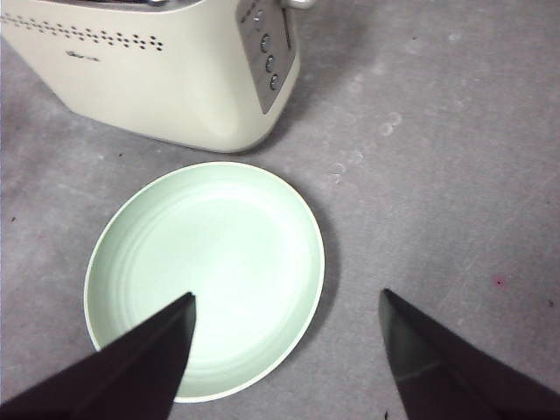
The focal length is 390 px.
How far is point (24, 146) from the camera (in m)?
0.443
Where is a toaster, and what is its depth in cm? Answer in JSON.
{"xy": [195, 73], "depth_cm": 28.9}
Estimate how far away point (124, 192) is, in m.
0.397
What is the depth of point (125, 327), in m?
0.328
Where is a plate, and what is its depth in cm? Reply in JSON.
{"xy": [219, 231], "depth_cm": 36.1}
